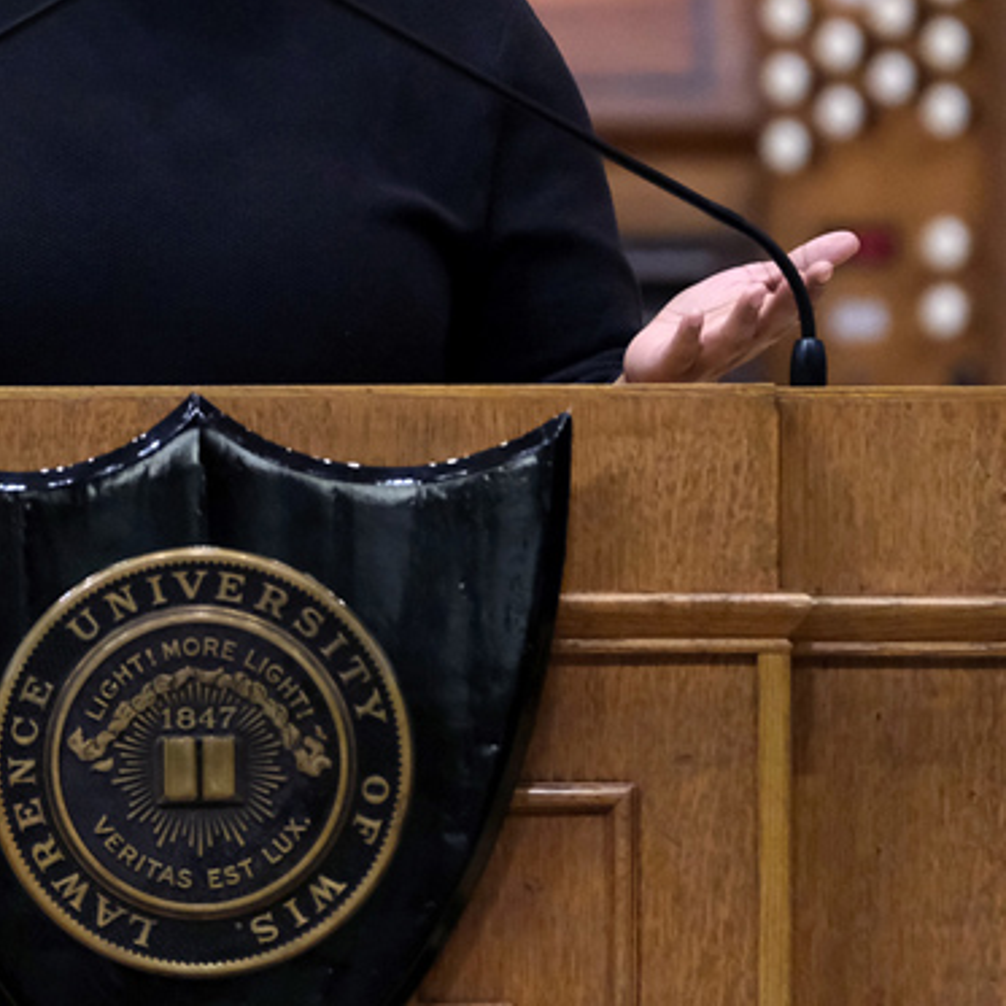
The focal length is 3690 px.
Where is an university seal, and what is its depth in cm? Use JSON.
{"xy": [198, 764], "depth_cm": 170.4}
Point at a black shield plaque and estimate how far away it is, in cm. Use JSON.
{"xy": [200, 699], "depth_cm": 170.9}
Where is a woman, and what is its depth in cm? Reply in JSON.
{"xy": [136, 79], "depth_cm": 216.5}
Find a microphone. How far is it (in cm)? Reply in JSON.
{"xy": [640, 168], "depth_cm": 178.6}
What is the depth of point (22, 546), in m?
1.721
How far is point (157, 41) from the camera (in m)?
2.188
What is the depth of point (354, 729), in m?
1.712
